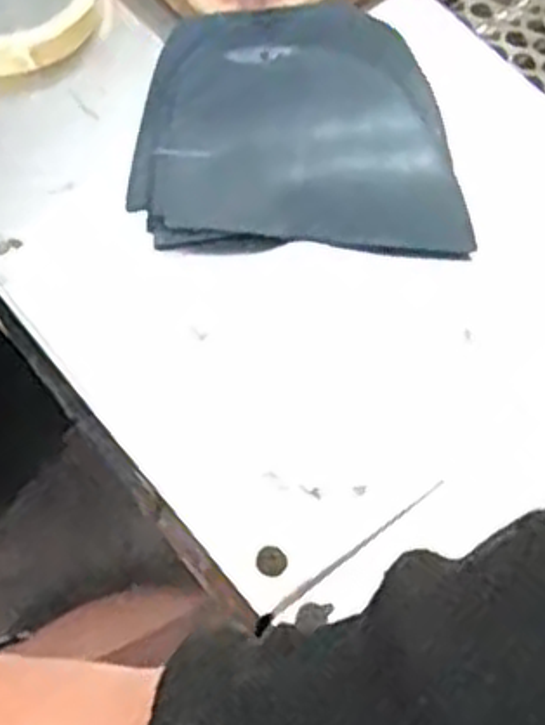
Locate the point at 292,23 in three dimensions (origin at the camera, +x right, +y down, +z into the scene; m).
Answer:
(0.008, -0.142, 0.444)

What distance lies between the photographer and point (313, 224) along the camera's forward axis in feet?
1.352

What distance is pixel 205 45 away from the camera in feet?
1.401

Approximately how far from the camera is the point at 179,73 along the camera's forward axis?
1.394ft

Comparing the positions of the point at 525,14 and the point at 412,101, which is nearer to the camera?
the point at 412,101

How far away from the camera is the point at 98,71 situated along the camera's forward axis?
1.466 ft

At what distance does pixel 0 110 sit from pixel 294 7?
13.0 cm

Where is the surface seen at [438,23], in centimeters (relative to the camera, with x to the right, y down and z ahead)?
(7.5, -15.4, 48.3)

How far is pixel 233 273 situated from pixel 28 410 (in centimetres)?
61.5

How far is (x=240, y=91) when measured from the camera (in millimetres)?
428

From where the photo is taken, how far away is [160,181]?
0.419m

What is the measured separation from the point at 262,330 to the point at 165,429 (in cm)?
5.4

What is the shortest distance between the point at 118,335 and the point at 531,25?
0.250m

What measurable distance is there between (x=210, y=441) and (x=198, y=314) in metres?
0.050

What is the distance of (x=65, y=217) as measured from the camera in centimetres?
41.4

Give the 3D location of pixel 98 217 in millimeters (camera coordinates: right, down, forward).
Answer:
(-69, -57, 416)

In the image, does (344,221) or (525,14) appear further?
(525,14)

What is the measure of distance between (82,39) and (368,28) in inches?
4.83

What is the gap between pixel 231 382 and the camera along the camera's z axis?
0.421m

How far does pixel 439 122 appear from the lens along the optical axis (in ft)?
1.440
